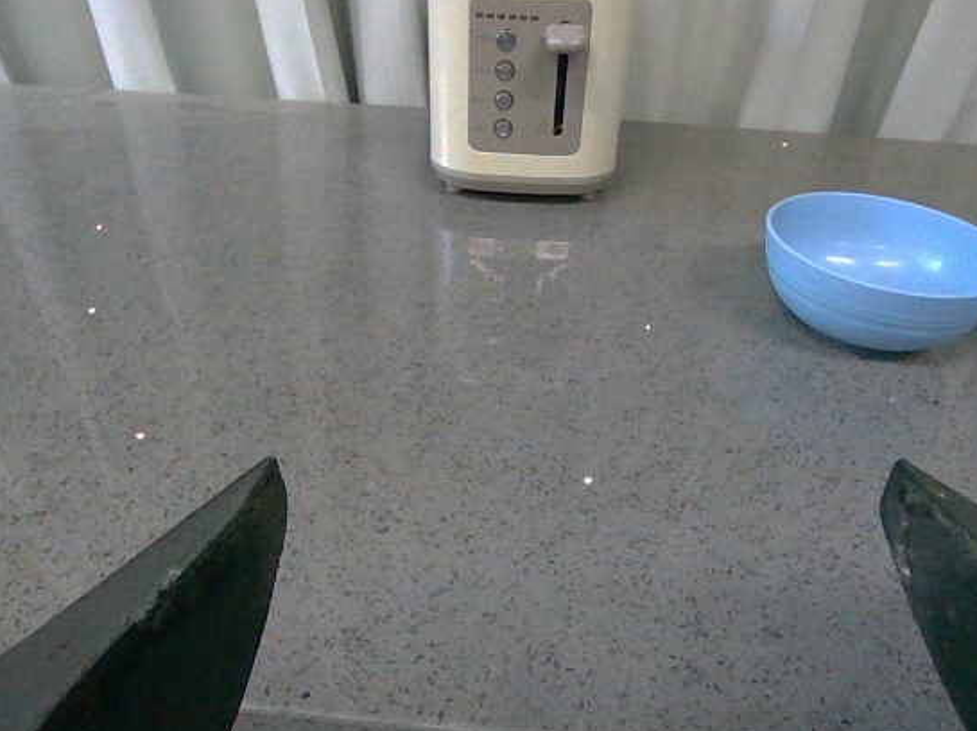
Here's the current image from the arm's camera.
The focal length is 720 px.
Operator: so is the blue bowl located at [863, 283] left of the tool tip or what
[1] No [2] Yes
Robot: 1
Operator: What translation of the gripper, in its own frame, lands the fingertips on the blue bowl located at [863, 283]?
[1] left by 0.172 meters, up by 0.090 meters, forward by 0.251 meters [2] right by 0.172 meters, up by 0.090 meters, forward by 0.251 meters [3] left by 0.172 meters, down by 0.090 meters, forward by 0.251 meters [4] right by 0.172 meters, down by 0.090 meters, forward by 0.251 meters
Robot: 4
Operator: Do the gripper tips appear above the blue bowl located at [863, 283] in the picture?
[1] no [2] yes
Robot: 1
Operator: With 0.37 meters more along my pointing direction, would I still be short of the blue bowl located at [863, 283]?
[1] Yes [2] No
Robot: 2
